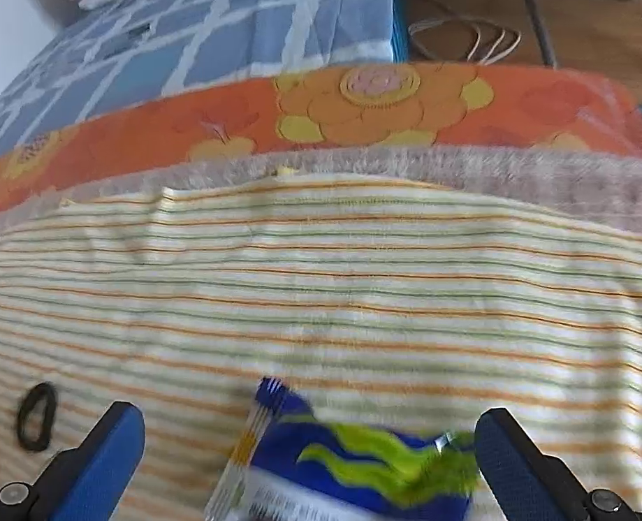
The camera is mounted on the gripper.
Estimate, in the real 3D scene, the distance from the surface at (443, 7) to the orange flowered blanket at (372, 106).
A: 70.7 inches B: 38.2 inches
B
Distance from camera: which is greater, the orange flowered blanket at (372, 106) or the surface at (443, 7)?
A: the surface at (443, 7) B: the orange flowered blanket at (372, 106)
A
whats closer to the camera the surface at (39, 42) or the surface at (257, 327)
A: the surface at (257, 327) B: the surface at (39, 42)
A
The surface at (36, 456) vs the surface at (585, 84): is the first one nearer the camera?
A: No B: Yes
B
